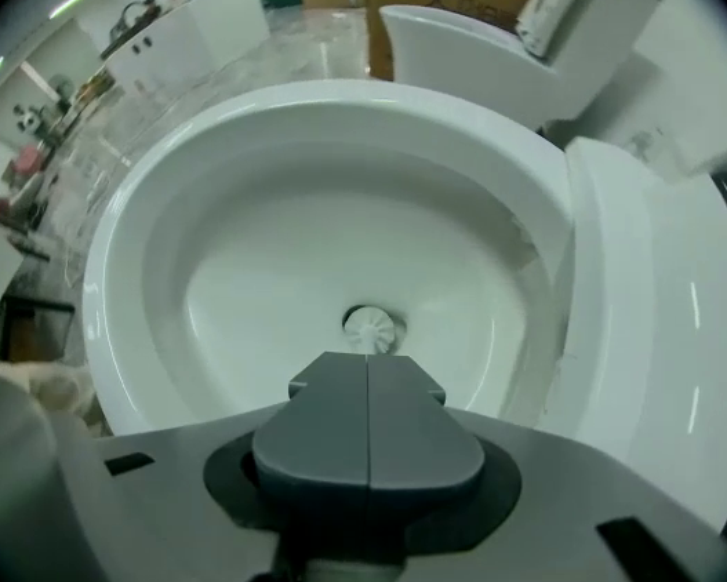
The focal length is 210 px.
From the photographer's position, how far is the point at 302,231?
24.4 centimetres

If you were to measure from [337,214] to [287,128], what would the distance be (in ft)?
0.350

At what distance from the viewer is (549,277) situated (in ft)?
0.450

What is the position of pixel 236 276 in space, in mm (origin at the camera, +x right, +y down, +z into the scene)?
(-152, -18, 228)

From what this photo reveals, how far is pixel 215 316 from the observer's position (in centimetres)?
20.8

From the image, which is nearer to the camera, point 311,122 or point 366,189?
point 311,122

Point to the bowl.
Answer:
(116,269)

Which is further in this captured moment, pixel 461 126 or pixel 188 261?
pixel 188 261

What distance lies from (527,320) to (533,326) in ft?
0.046

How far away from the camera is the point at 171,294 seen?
17.3cm

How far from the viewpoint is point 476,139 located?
12.7cm

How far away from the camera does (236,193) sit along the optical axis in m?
0.197

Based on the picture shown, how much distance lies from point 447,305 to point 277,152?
0.249 meters

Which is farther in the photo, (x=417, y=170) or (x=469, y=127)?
(x=417, y=170)

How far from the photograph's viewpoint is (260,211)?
0.726 ft

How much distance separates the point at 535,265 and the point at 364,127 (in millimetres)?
191

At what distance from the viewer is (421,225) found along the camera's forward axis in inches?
8.93

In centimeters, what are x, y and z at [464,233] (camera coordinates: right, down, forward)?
(10.9, -6.3, 20.9)
